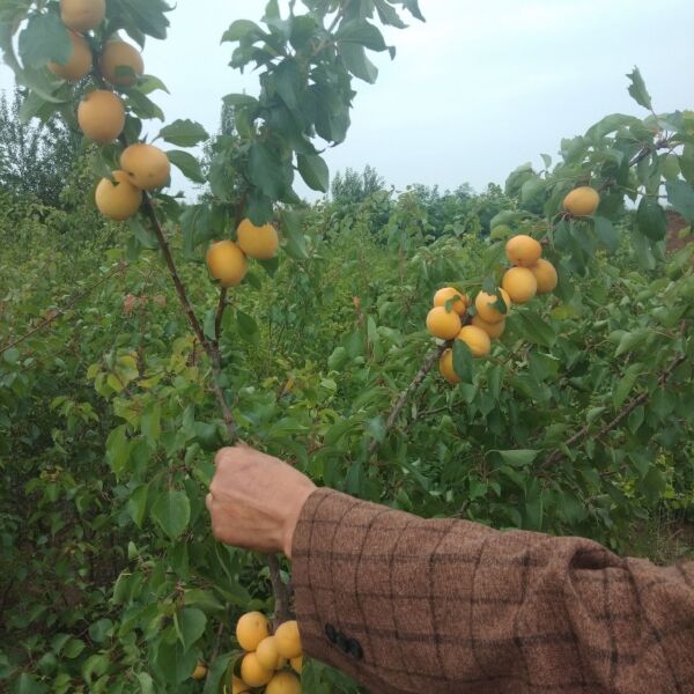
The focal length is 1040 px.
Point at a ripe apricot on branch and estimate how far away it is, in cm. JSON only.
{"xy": [101, 116], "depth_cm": 91.7}
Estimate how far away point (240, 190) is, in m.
1.00
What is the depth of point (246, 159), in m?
0.97
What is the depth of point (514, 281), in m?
1.08
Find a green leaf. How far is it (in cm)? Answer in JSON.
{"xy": [44, 41], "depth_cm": 84.3}
